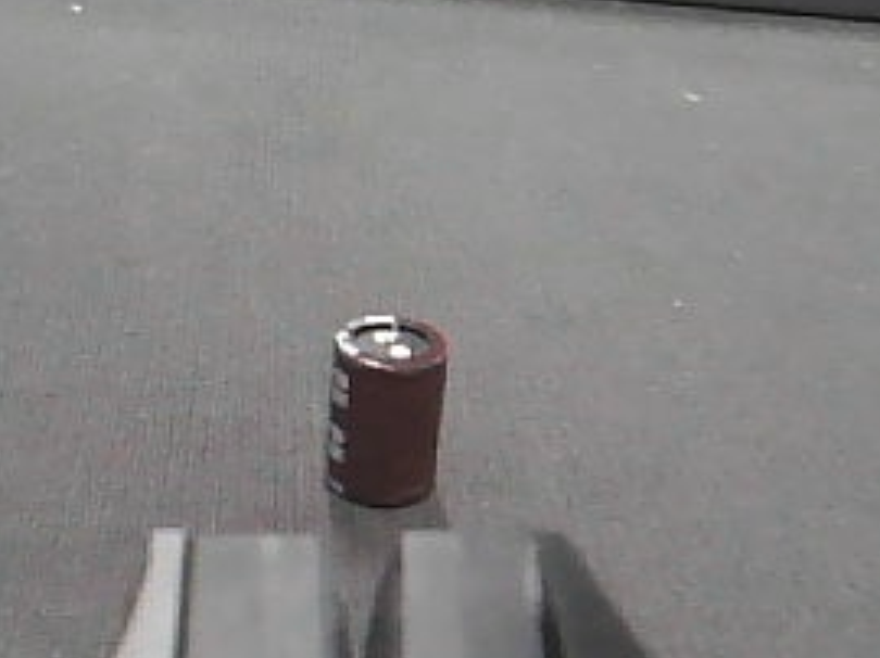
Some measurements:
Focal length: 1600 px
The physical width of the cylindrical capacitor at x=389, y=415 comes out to 1.1 in.
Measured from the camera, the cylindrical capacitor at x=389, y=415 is 16.1 in away.
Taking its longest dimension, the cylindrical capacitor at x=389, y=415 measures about 1.9 in.
